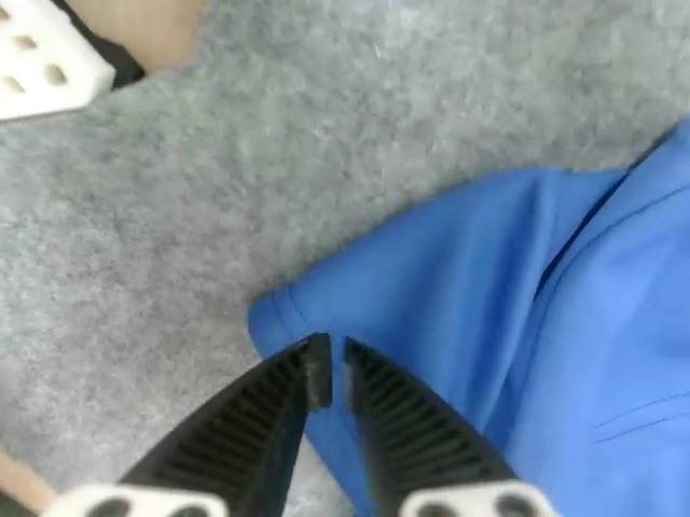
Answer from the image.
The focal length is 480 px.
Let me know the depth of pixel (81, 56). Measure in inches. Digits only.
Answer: 5
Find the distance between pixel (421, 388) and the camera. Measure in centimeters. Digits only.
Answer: 11
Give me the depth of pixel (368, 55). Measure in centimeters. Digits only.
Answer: 13
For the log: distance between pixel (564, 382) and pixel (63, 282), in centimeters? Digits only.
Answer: 15
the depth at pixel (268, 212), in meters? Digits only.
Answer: 0.14
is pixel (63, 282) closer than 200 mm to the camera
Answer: Yes
